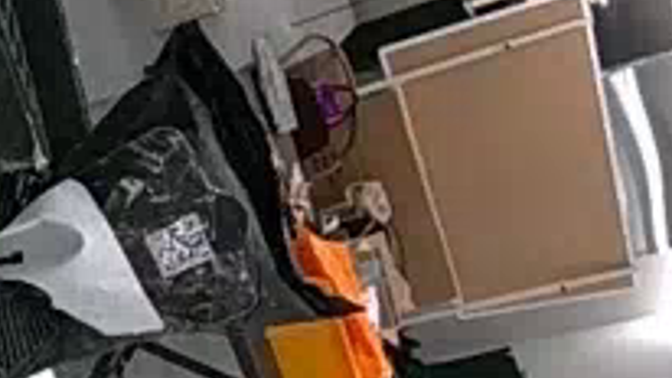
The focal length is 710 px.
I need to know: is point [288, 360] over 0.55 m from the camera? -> yes
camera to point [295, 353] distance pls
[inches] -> about 52.3 in
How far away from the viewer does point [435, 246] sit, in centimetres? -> about 351.6 cm
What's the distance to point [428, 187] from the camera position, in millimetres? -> about 3421 mm
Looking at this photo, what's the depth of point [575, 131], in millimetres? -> about 3258 mm
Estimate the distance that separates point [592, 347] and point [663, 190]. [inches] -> about 54.3 in
